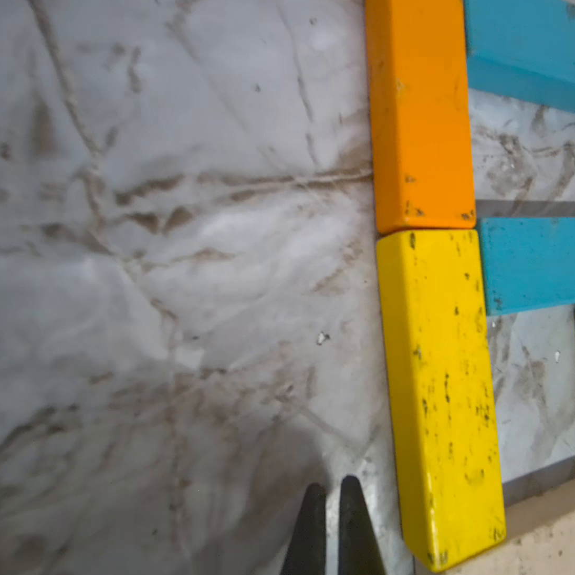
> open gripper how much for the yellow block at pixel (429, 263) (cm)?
3.2
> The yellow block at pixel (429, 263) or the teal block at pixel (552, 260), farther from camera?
teal block
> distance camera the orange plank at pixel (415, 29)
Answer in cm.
10.4
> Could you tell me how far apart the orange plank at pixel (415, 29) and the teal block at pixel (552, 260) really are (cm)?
8.3
